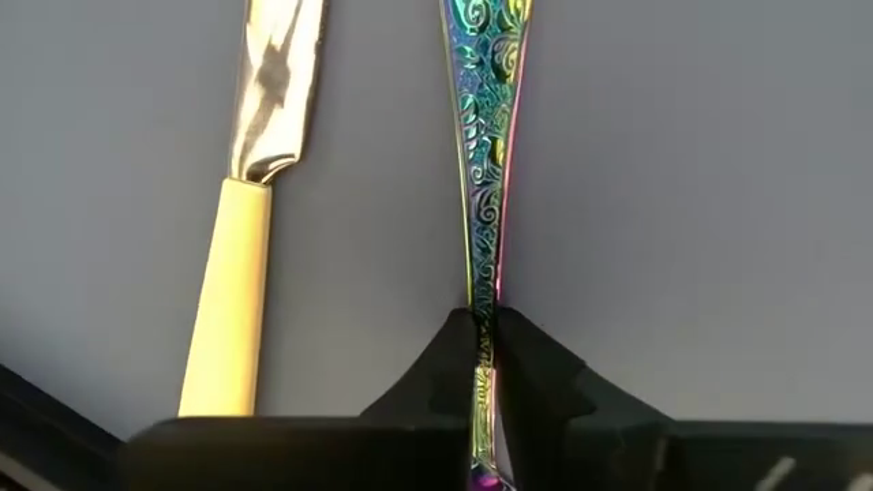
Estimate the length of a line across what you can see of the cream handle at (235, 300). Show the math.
Real size ≈ 1.4 cm
Endpoints: (201, 296), (262, 304)
Size in the image = sqrt((262 - 201)^2 + (304 - 296)^2) = 62 px
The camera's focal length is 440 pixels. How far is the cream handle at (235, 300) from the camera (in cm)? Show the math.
Distance = focal length * real size / size in the image = 440 * 1.4 / 62 = 9.9 cm
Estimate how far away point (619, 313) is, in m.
0.091
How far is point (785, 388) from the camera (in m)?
0.091
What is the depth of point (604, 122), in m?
0.079
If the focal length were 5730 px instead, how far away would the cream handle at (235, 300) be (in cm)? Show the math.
Distance = focal length * real size / size in the image = 5730 * 1.4 / 62 = 129.4 cm
